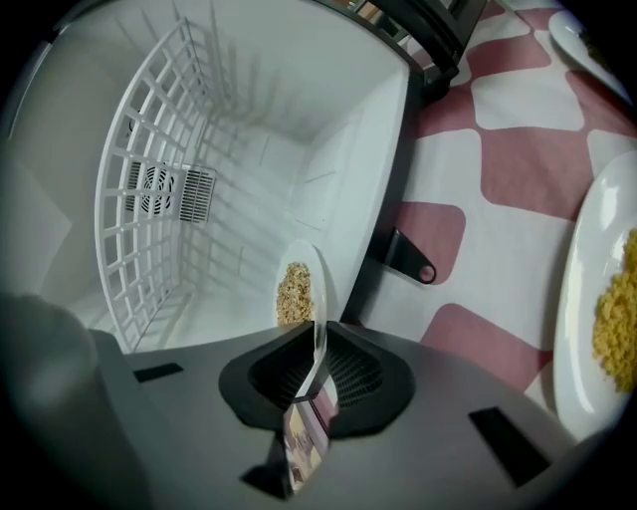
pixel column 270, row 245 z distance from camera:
28.3 centimetres
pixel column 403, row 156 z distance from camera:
9.7 centimetres
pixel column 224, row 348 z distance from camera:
6.2 centimetres
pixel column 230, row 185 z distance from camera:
22.7 centimetres
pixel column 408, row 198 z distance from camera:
13.0 centimetres
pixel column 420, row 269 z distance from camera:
9.5 centimetres
